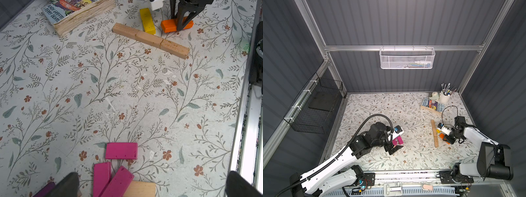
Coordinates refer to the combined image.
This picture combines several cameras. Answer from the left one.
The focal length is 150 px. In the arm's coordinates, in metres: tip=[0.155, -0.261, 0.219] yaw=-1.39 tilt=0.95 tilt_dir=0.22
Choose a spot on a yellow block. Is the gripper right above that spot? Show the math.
Yellow block: at (147, 20)
Spot straight below the gripper: (157, 178)
Error right in the image ~ -0.019 m
Error up in the image ~ 0.376 m
Image right, in the arm's axes = (cos(yaw), sin(yaw)) = (cos(-1.39), sin(-1.39)) = (0.180, -0.984)
Image up, in the arm's axes = (-sin(yaw), cos(yaw)) = (0.984, 0.180)
Move = error right * image right + error up * image up = -0.019 * (0.180, -0.984) + 0.376 * (0.984, 0.180) = (0.367, 0.086) m
Target = tip + move = (0.155, -0.261) + (0.367, 0.086) = (0.522, -0.175) m
Length of the move = sqrt(0.367**2 + 0.086**2) = 0.377 m
Lined up (within 0.02 m)? 0.377 >= 0.02, so no
